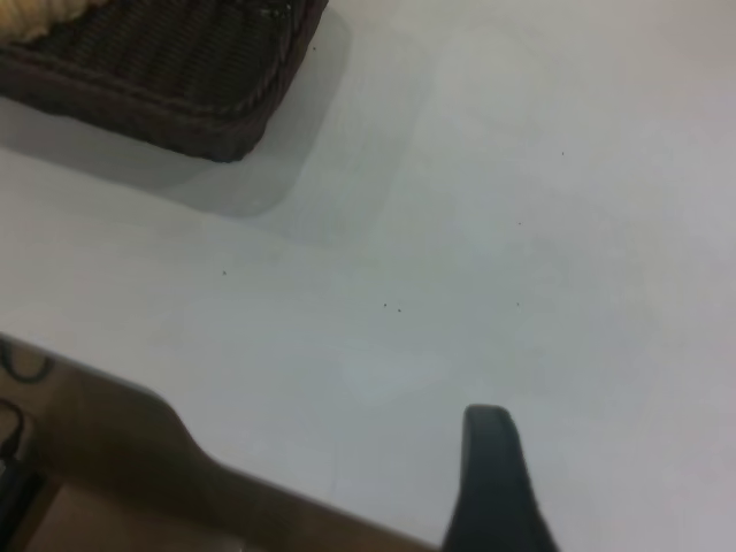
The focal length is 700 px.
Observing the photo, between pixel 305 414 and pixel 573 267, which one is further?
pixel 573 267

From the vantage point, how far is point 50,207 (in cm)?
47.0

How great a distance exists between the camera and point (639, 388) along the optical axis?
0.436 metres

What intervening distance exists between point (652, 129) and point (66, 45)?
0.430 m

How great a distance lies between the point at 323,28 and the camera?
54.8cm

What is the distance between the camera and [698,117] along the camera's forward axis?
52.7cm

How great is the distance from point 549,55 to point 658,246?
6.90 inches

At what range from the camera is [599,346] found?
446mm

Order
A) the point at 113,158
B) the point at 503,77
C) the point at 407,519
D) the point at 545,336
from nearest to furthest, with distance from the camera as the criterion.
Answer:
the point at 407,519
the point at 545,336
the point at 113,158
the point at 503,77

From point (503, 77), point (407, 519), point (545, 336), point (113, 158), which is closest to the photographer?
point (407, 519)

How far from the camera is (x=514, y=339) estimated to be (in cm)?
44.5

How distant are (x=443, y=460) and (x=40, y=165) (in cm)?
33.3

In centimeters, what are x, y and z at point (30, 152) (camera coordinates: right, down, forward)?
(-22.9, -9.0, 48.8)

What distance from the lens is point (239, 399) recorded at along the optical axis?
0.421m

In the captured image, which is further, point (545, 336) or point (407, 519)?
point (545, 336)

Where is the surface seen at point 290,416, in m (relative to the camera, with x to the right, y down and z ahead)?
(-0.043, 0.081, 0.418)

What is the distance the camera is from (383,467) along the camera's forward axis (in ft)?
1.338

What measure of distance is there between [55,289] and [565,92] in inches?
15.22

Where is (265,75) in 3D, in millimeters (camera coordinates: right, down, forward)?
(-55, -118, 401)

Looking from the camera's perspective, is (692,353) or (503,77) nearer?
(692,353)

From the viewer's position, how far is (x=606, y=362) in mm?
441

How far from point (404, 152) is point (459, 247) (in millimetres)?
85

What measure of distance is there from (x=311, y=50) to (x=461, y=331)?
0.824 feet
